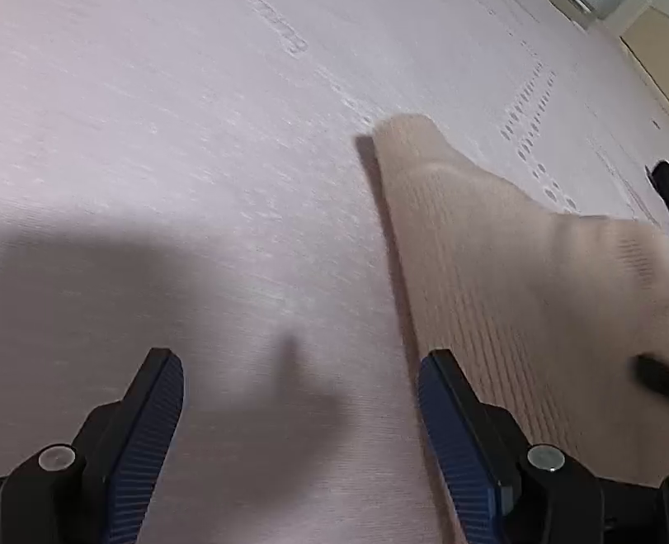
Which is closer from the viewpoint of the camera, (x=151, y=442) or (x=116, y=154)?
(x=151, y=442)

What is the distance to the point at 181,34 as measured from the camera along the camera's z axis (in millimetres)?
303

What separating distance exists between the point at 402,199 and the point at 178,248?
5.21 inches

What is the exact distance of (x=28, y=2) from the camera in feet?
0.81

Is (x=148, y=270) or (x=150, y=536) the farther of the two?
(x=148, y=270)

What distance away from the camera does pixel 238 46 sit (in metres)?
0.33

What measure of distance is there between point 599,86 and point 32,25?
3.309 feet

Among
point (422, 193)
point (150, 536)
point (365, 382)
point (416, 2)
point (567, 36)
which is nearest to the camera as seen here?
point (150, 536)

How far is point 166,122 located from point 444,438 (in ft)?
0.73

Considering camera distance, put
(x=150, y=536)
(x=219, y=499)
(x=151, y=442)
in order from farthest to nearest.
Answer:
1. (x=219, y=499)
2. (x=150, y=536)
3. (x=151, y=442)

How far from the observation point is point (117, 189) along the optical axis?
218 millimetres

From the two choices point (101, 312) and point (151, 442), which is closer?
point (151, 442)

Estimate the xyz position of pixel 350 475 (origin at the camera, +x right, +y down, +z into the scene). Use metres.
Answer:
(0.007, 0.085, 0.202)

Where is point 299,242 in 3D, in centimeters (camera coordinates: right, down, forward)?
(-1.8, -1.5, 25.9)

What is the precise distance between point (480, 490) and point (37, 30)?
313 mm

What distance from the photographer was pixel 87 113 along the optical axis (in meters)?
0.23

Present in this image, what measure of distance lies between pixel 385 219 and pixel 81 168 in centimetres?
17.6

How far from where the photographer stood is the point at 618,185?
0.61 meters

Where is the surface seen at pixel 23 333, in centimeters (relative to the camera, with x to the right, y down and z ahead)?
(-11.6, 2.6, 16.5)

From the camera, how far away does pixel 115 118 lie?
239 mm

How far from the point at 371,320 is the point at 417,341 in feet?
0.09

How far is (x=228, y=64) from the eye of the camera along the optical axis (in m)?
0.31

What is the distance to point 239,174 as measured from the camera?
261mm
